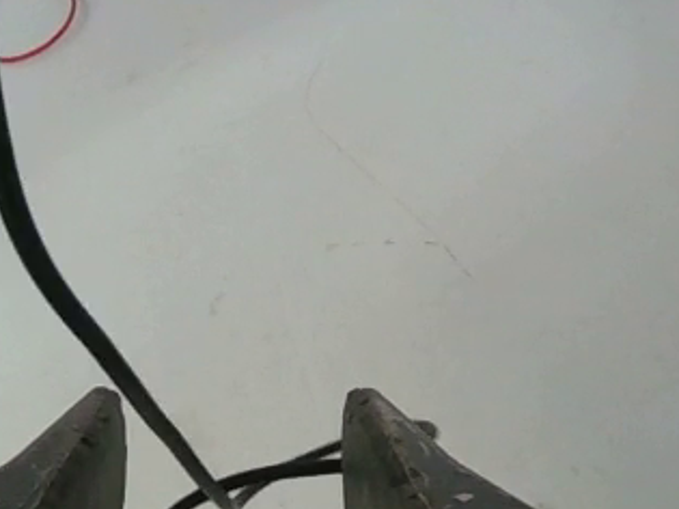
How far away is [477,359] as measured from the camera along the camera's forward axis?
0.401m

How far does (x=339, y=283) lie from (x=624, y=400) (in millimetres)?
131

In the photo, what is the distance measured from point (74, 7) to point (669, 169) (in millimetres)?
356

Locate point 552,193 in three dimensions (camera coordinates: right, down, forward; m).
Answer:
(0.098, -0.028, 0.450)

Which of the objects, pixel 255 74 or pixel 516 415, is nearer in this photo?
pixel 516 415

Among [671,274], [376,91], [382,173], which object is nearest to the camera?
[671,274]

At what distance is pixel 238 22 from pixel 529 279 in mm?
240

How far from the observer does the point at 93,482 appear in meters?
0.115

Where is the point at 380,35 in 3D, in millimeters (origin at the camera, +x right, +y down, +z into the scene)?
(21, -121, 527)

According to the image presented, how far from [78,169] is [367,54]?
16.9 cm

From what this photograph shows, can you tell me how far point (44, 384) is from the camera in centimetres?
41.1

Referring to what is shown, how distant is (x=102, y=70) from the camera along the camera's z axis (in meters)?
0.534

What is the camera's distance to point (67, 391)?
1.338 ft

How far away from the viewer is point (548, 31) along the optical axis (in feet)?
1.692

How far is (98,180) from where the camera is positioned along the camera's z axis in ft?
1.583

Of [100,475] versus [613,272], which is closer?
[100,475]

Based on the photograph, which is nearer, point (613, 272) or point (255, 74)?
point (613, 272)

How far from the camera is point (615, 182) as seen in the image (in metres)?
0.451

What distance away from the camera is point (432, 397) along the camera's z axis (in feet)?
1.286

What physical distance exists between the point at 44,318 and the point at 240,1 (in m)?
0.235

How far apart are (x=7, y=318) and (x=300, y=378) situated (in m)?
0.149

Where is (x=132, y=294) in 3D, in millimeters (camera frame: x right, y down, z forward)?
(-100, 19, 437)

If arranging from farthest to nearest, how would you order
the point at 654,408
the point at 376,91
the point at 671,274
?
the point at 376,91
the point at 671,274
the point at 654,408
